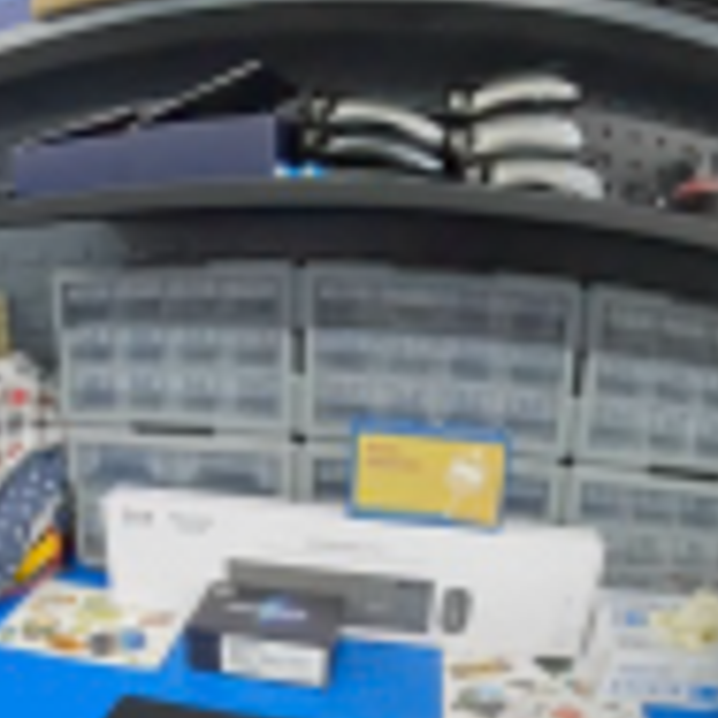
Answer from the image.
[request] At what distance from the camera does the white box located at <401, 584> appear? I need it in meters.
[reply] 0.662 meters
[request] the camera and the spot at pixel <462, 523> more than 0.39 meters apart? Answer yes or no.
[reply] Yes
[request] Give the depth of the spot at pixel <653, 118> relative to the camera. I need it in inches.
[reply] 29.2 inches
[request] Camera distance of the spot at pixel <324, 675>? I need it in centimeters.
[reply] 58.8 centimeters
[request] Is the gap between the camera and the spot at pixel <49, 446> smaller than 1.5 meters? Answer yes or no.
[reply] Yes
